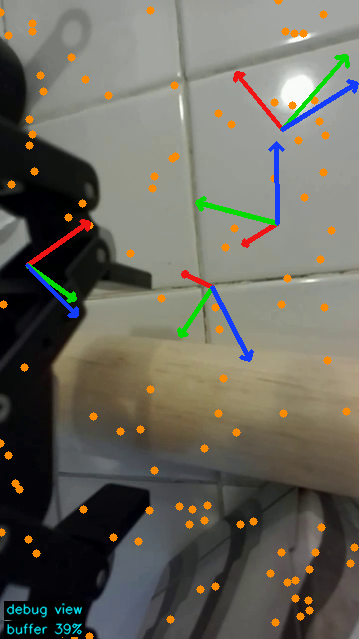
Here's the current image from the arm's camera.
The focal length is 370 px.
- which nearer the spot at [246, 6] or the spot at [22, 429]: The spot at [22, 429].
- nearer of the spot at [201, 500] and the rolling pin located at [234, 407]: The rolling pin located at [234, 407].
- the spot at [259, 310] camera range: 196 mm.
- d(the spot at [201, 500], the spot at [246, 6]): 267 mm.
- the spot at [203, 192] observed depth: 200 mm.
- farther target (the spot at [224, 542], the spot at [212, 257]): The spot at [212, 257].
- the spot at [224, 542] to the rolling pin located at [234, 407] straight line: 72 mm.
